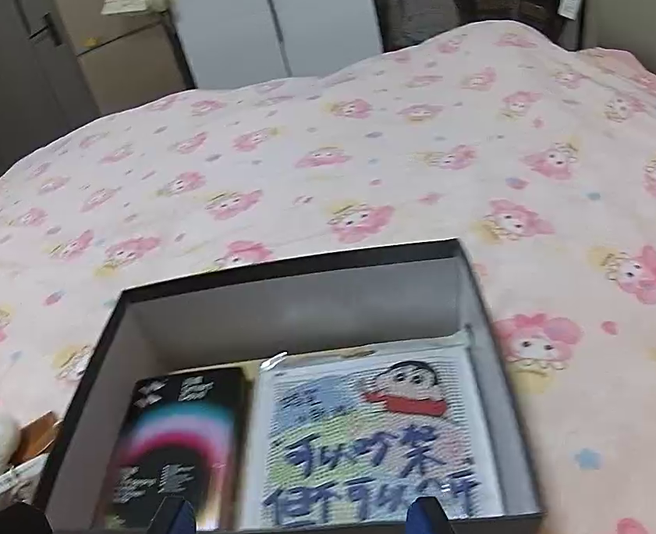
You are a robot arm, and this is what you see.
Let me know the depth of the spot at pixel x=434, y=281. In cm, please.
39.4cm.
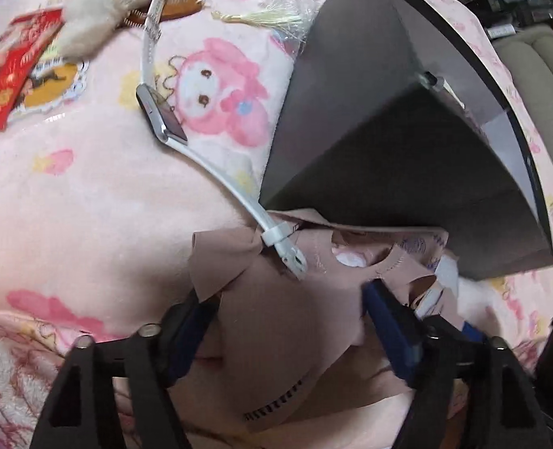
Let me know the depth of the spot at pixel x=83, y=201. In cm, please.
9.2cm.
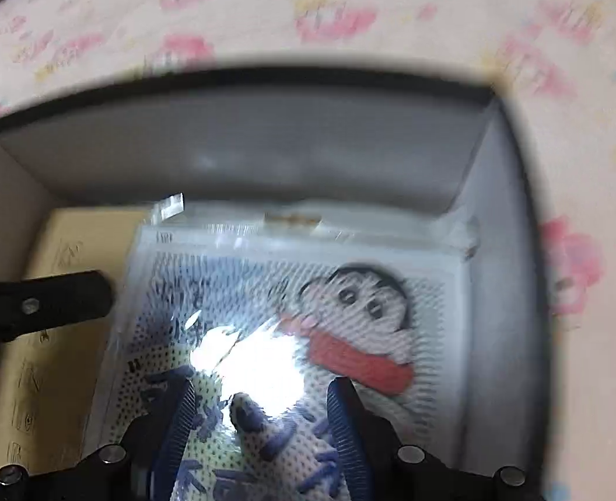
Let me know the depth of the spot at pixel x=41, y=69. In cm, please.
34.9cm.
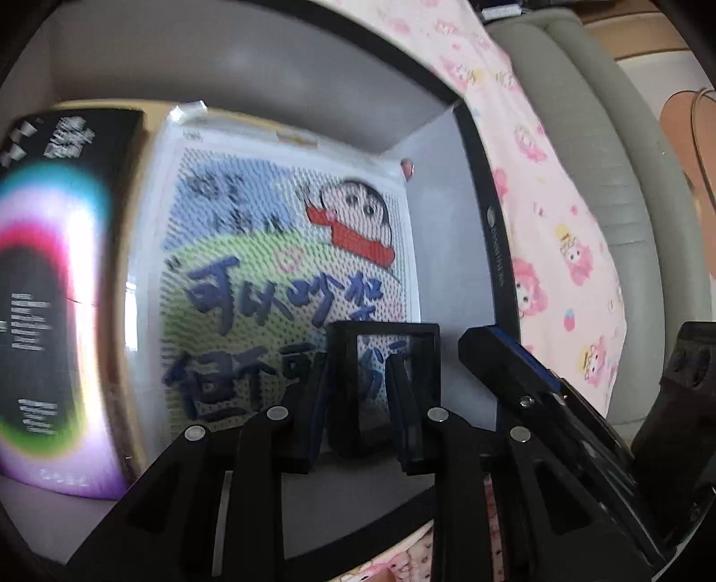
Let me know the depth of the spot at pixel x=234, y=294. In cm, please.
12.5cm.
